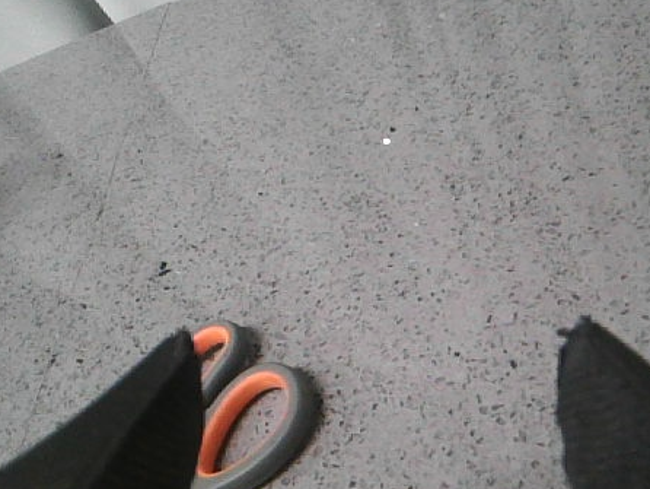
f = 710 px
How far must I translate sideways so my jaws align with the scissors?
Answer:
left by 58 millimeters
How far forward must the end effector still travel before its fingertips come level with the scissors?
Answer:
130 millimeters
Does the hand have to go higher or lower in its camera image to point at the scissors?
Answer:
down
